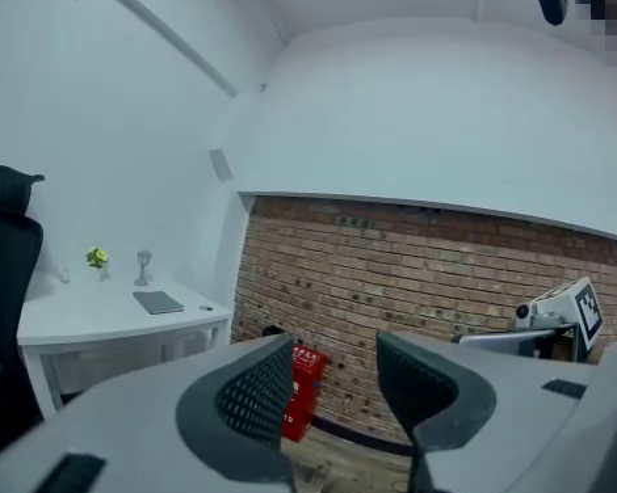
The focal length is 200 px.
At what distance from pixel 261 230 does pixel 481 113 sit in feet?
4.968

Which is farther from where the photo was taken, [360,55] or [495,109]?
[360,55]

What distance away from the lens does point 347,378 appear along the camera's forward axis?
97.6 cm

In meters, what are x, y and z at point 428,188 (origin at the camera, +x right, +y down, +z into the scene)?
(0.550, -0.271, 0.788)

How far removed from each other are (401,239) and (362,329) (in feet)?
1.697

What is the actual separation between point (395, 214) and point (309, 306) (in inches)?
27.96

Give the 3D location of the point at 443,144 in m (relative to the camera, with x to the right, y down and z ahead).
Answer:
(0.650, -0.503, 0.767)

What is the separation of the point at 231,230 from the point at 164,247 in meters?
0.438

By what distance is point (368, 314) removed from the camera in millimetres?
972

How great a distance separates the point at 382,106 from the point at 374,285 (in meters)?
1.008

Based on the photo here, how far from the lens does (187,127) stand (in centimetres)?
103.6

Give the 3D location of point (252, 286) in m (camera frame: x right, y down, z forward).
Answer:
(-0.382, 0.273, 1.338)

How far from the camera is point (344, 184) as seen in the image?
97.7 centimetres

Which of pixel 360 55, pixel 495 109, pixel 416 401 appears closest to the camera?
pixel 416 401

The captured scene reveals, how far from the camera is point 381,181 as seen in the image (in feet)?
2.925

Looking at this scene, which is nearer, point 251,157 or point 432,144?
point 432,144

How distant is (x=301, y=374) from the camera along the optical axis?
2.937 feet

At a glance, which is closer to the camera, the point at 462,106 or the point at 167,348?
the point at 462,106

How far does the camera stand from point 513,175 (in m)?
0.601

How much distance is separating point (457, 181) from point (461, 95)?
568 mm

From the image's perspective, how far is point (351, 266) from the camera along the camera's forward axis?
1049 mm

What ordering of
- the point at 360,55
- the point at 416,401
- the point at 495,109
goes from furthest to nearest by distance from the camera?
the point at 360,55 → the point at 495,109 → the point at 416,401

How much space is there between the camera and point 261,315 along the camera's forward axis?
4.186 feet
